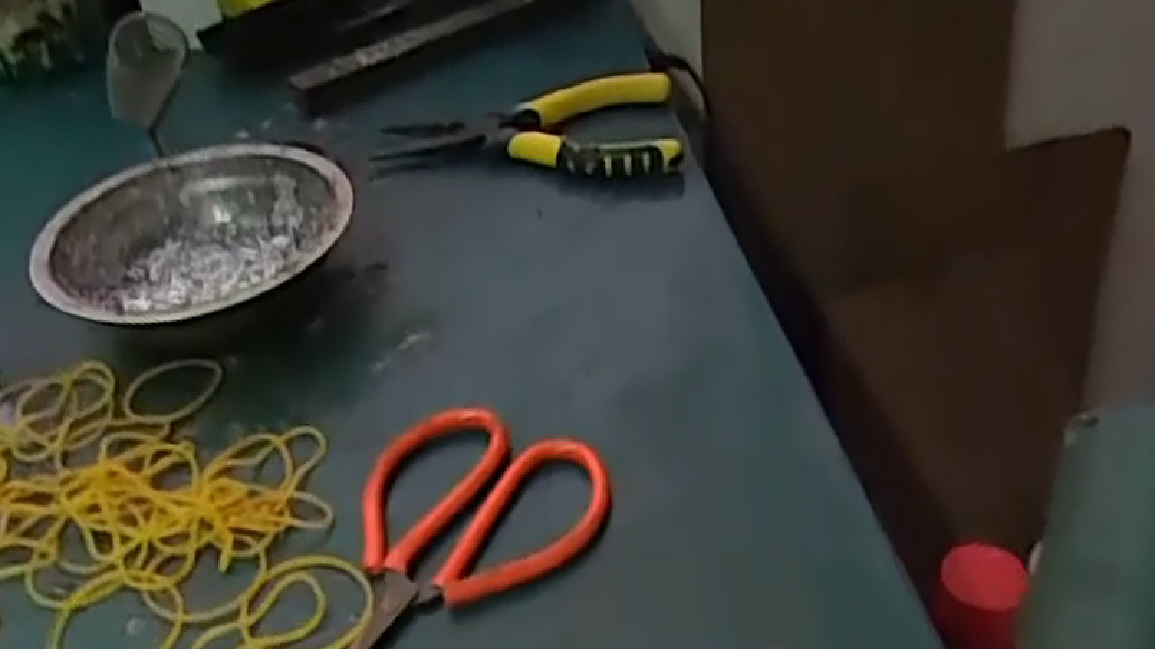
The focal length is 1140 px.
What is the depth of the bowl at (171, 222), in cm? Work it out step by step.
Edge pixels: (28, 277), (353, 191)
Actual span ~ 13.9 cm
Span in pixels = sqrt((353 - 28)**2 + (277 - 191)**2) = 336 px
Depth = focal length * actual span / span in pixels = 1140 * 13.9 / 336 = 47.2 cm
